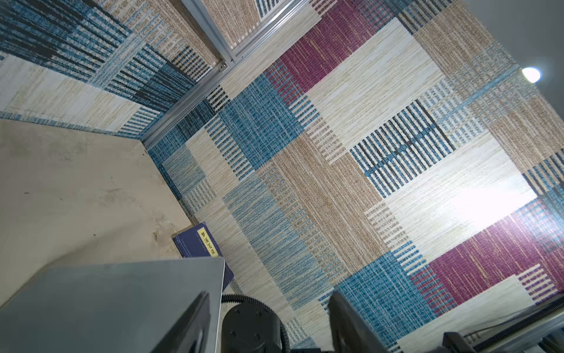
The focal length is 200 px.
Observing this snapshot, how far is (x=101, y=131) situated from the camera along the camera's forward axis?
1.676 feet

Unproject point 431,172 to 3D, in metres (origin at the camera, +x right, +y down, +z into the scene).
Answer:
(0.408, 0.002, 0.507)

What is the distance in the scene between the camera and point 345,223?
0.554 meters

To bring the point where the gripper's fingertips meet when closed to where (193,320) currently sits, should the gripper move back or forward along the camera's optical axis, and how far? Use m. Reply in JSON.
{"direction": "back", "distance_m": 0.026}

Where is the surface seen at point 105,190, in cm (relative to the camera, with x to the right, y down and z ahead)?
(-35.4, 3.9, 41.7)

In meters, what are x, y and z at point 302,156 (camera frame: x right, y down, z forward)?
(0.086, -0.040, 0.571)

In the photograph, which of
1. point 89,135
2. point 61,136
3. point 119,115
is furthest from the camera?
point 119,115

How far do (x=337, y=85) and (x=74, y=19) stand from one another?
1.810 feet

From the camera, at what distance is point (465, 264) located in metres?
0.504

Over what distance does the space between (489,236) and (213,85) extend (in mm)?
842

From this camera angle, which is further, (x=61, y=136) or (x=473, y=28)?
(x=473, y=28)

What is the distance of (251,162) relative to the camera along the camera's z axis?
607mm

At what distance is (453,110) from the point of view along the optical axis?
0.492 m

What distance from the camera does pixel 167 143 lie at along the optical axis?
2.146 ft

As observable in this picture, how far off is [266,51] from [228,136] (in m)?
0.261

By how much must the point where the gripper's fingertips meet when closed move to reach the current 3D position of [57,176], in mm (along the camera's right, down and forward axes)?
(-390, -42, 260)

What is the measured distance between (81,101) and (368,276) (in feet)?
2.662

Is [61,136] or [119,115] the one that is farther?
[119,115]

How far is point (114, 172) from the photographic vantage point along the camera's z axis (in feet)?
1.520

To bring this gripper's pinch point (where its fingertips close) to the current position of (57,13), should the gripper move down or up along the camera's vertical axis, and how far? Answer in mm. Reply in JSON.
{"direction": "up", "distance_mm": 277}

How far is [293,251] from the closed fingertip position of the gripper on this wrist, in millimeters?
529

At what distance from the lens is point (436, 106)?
50.1cm

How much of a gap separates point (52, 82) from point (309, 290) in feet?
2.469

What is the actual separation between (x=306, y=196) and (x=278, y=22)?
47.3 cm

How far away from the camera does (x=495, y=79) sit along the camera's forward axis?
19.03 inches

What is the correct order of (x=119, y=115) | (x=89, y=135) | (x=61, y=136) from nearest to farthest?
(x=61, y=136)
(x=89, y=135)
(x=119, y=115)

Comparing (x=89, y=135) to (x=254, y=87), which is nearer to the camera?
(x=89, y=135)
